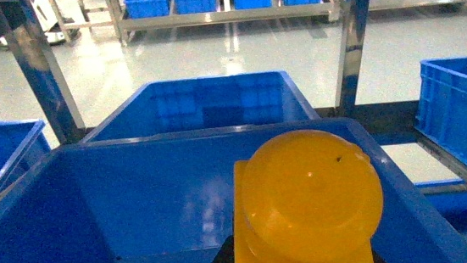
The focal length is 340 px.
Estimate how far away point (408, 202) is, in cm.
26.1
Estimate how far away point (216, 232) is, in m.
0.46
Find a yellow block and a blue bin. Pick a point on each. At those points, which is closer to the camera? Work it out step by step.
Yellow block: at (309, 191), depth ≈ 6.4 cm
Blue bin: at (263, 97), depth ≈ 81.2 cm
Depths: 6.4 < 81.2
Closer to the camera: yellow block
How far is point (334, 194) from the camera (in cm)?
6.4
